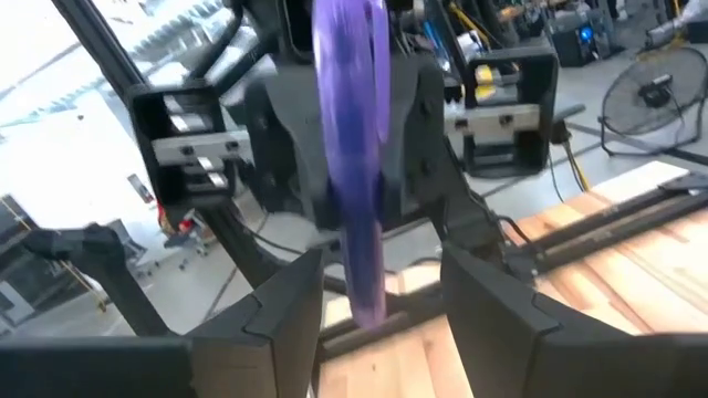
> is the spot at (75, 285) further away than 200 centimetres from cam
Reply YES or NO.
YES
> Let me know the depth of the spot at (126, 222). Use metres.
Around 4.780 metres
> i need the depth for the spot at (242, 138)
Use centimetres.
Around 15.6 centimetres
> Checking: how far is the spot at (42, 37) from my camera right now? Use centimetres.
Around 384.3 centimetres
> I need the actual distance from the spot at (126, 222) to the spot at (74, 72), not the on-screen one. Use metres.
Around 1.918 metres
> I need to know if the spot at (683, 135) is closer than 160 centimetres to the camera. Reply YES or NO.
NO
